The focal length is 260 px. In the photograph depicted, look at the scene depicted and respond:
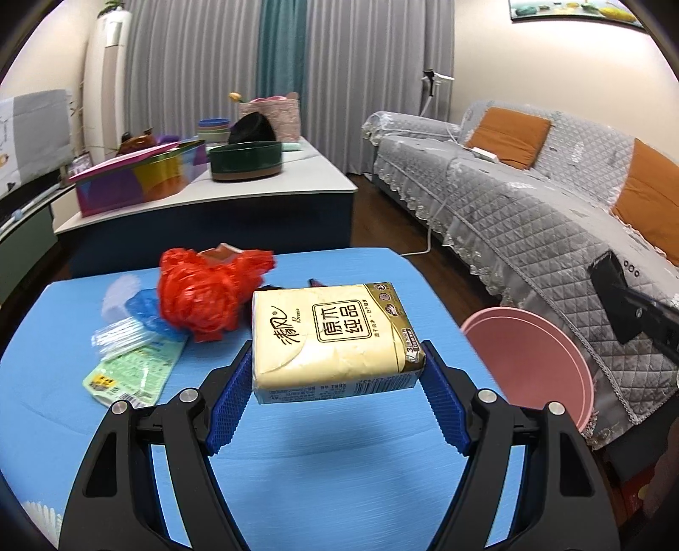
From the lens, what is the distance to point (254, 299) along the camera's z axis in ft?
0.39

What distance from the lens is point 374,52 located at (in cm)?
158.0

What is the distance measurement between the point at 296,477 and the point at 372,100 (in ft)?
7.82

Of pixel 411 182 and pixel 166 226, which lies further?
pixel 411 182

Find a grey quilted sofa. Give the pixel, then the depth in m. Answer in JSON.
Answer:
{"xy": [531, 203], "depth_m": 0.547}

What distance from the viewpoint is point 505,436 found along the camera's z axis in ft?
0.17

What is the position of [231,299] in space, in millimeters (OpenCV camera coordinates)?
(-104, 22, 236)

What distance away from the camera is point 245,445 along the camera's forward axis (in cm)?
16.4

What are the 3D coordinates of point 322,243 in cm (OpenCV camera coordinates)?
(-2.8, -5.1, 41.2)

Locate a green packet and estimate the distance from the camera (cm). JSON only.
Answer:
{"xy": [132, 372], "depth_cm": 19.3}

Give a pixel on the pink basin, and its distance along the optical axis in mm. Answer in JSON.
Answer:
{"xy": [535, 360], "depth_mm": 348}

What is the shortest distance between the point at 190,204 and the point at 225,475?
1.128 ft

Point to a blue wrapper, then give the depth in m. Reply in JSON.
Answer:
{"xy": [144, 311], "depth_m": 0.209}

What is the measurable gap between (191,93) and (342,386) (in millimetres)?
2356

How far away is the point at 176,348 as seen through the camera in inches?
9.18

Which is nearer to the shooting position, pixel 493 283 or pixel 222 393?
pixel 222 393

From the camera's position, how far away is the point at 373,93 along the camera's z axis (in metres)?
1.81

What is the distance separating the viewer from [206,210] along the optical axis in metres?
0.34

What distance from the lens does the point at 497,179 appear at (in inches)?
26.52

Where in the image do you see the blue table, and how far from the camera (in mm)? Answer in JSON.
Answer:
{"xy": [298, 457], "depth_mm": 162}

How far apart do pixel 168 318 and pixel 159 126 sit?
227.2 cm

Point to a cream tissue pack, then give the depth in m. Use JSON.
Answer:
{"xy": [331, 335], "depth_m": 0.105}

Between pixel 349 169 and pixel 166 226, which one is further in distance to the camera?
pixel 349 169
